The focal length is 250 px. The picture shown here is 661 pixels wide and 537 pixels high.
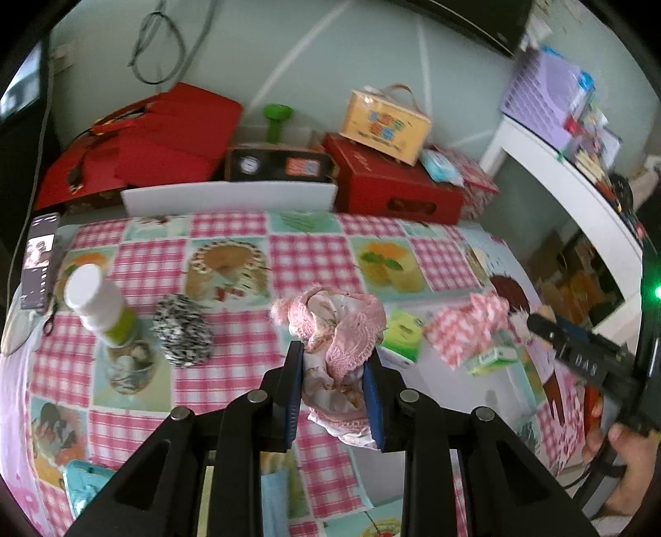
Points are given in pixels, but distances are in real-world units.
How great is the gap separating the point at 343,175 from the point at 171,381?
1.609 ft

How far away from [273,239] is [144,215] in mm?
269

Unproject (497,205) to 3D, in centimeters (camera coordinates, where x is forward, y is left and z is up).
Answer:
(95.7, -78.8, 37.1)

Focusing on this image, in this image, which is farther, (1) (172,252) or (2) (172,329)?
(1) (172,252)

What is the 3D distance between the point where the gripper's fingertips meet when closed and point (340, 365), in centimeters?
2.9

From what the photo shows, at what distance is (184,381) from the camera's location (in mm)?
223

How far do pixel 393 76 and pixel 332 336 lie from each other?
0.72m

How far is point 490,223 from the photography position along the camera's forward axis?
1050mm

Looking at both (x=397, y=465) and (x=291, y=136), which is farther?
(x=291, y=136)

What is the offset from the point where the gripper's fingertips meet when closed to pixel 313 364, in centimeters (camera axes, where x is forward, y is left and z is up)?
(-2.6, 0.7, 0.1)

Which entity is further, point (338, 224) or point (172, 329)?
point (338, 224)

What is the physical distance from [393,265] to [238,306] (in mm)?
239

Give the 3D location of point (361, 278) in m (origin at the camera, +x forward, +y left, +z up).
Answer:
(0.361, -0.046, 0.009)

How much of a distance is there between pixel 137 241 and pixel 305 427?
34.8cm

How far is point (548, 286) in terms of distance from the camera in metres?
0.56

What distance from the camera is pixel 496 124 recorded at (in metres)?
0.62

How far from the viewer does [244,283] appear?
31.2cm

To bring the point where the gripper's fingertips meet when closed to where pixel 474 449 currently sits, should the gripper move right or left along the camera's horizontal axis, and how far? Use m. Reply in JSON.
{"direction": "right", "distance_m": 0.044}

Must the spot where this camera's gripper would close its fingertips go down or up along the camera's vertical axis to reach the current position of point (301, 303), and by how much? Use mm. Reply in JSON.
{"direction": "up", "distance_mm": 25}

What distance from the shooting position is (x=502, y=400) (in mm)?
281

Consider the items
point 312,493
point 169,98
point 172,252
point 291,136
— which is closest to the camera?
point 312,493

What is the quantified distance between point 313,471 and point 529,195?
1.42m

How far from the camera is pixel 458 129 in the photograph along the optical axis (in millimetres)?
645

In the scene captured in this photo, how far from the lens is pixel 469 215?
0.71 meters

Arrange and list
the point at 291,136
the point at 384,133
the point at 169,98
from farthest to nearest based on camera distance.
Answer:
the point at 291,136 → the point at 384,133 → the point at 169,98

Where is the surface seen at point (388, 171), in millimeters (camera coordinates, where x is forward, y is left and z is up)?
(519, -133, 254)

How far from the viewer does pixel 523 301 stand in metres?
0.41
